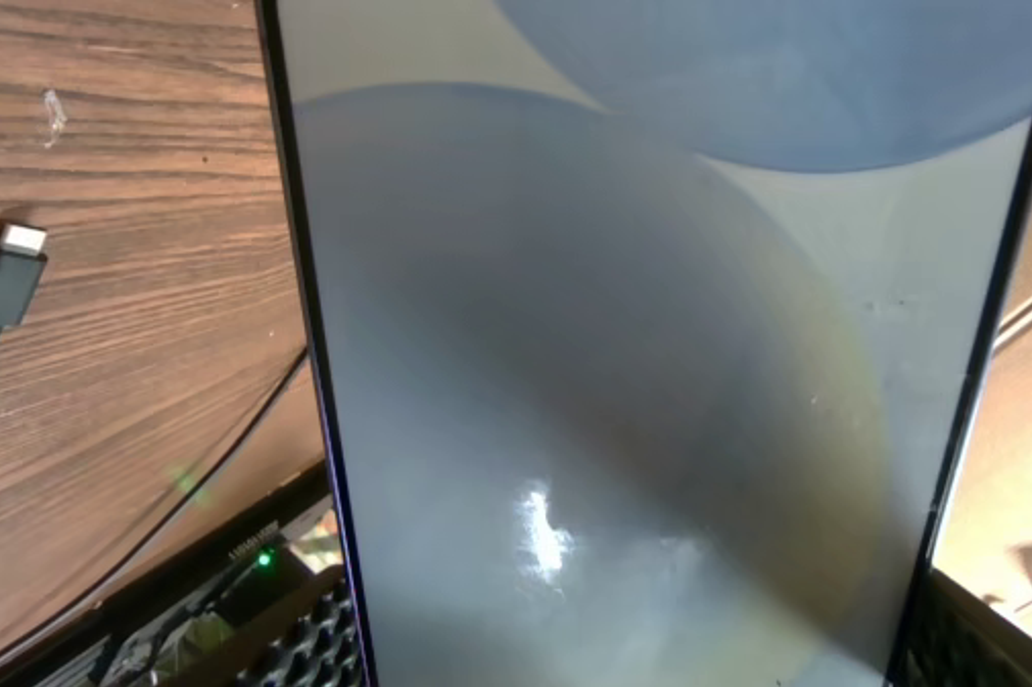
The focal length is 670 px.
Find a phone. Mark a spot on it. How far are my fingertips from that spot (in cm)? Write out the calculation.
Where the fingertips would meet: pixel (606, 604), depth ≈ 9.5 cm
Phone: pixel (659, 211), depth ≈ 6.7 cm
Forward = object depth − fingertip depth = 6.7 − 9.5 = -2.8 cm
Right of the fingertips ≈ 0.6 cm
Down from the fingertips ≈ -5.0 cm
Total distance = √(forward² + right² + down²) = √((-2.8)² + 0.6² + (-5.0)²) = 5.8 cm
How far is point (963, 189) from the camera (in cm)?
6.6
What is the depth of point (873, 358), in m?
0.07
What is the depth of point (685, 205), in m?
0.07
